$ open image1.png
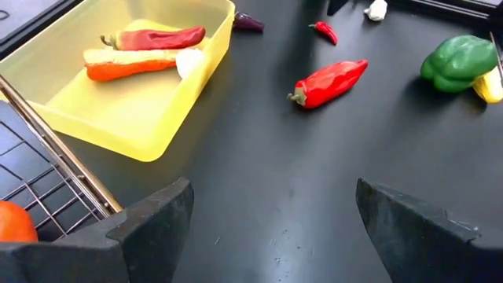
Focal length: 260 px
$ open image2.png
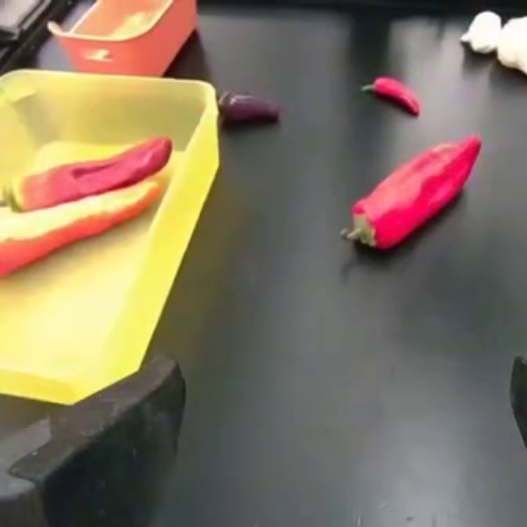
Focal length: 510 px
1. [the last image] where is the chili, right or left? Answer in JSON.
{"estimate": "right"}
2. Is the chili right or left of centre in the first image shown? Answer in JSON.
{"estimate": "left"}
